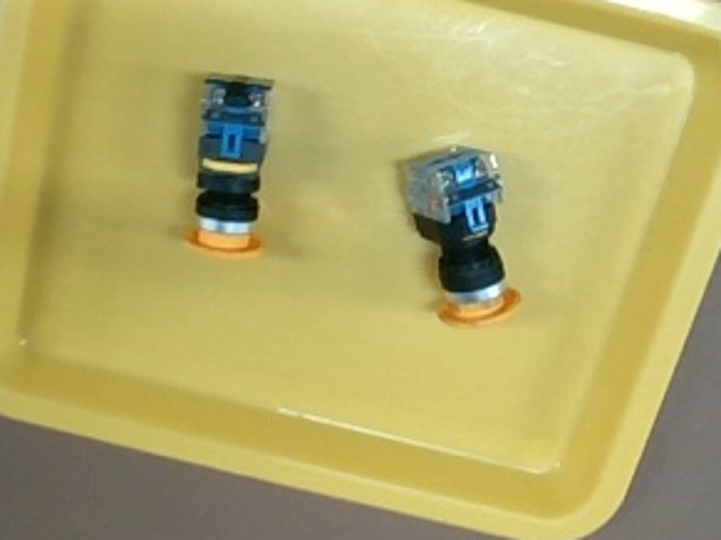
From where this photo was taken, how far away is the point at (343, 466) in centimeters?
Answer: roughly 47.1 centimeters
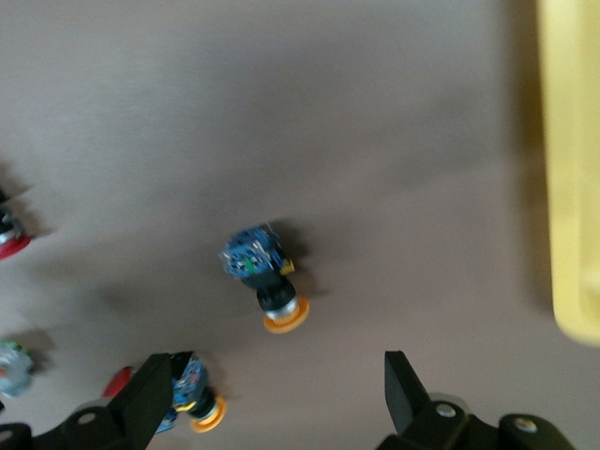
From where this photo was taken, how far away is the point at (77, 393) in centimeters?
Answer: roughly 43.4 centimeters
